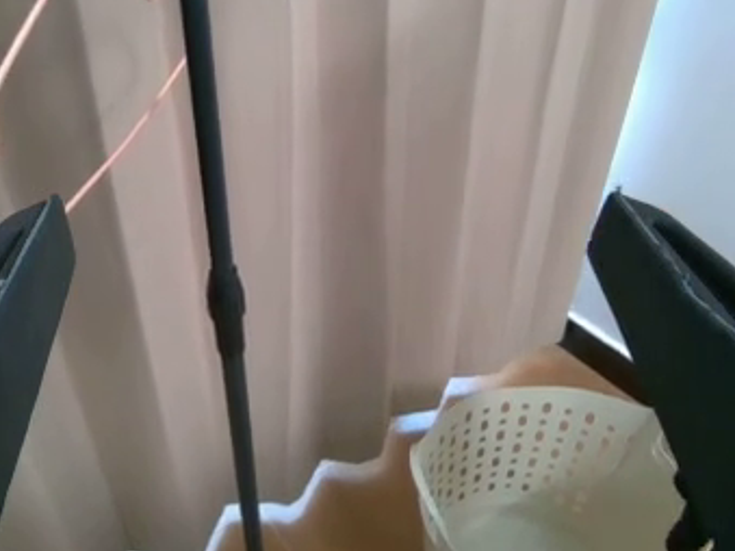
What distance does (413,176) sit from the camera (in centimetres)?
110.6

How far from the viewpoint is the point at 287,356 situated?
112.6 centimetres

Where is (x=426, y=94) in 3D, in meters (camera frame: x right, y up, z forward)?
(0.081, 0.260, 1.023)

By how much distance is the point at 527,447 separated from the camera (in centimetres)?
131.9

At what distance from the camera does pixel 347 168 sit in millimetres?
1016

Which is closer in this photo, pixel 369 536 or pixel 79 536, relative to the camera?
pixel 79 536

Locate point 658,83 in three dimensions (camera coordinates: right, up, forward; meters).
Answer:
(0.523, 0.351, 1.343)

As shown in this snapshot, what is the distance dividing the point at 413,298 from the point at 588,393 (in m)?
0.329

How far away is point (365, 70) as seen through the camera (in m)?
0.927

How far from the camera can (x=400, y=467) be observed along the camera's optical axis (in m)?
1.484

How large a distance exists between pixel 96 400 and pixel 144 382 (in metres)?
0.098

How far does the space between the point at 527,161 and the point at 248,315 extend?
583mm

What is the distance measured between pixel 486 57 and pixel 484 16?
0.069m

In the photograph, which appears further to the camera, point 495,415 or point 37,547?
point 495,415

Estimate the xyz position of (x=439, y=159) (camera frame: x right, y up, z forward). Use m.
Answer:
(0.108, 0.182, 1.124)

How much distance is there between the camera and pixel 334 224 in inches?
42.31

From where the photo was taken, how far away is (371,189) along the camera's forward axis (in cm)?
104.6

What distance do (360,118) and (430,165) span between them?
0.619 feet

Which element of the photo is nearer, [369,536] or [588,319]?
[369,536]

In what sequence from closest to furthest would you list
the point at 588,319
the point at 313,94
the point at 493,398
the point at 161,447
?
the point at 313,94, the point at 161,447, the point at 493,398, the point at 588,319

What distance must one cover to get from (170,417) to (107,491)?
0.746 feet

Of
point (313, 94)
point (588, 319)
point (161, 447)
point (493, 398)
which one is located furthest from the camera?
point (588, 319)

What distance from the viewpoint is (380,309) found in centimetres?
119.9
